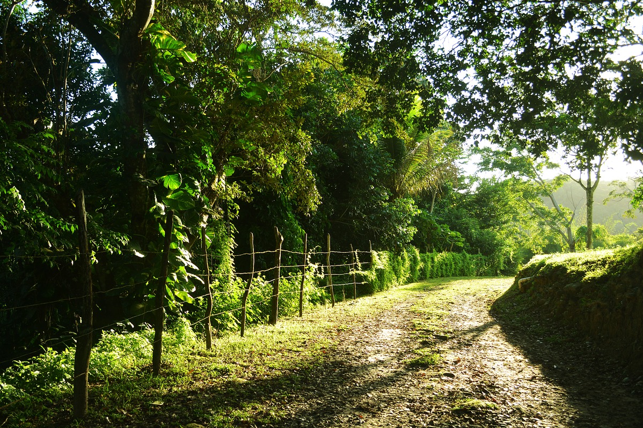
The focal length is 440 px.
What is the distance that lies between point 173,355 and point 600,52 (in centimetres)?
760

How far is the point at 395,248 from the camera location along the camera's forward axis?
1801 cm

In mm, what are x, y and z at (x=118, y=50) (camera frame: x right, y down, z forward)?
(-2965, -2401, 6505)

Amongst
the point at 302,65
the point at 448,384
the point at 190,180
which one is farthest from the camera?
the point at 302,65

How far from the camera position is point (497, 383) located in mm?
5210

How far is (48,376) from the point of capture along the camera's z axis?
189 inches

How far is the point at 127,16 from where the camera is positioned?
6837mm

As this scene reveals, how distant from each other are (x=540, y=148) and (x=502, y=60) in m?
1.70

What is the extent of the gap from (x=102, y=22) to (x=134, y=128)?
1.79 meters

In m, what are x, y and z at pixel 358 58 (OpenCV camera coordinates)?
(0.68, -2.83, 8.01)

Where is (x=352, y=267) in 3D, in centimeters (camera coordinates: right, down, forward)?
(101, 172, 1425)

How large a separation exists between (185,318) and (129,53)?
4.26 m

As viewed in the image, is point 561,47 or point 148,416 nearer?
point 148,416

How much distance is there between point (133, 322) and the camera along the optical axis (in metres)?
6.90

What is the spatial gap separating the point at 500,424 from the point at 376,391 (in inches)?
55.2

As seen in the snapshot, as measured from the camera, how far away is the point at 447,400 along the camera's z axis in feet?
15.3

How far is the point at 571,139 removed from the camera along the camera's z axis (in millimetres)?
7906

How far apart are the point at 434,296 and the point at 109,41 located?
1073cm

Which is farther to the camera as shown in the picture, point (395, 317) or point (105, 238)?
point (395, 317)

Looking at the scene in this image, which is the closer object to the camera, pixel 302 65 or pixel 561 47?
pixel 561 47

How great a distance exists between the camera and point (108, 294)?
20.5 ft

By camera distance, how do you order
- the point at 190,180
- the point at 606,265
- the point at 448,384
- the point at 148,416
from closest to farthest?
the point at 148,416 < the point at 448,384 < the point at 190,180 < the point at 606,265

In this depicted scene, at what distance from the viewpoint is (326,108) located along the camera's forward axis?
45.6 feet
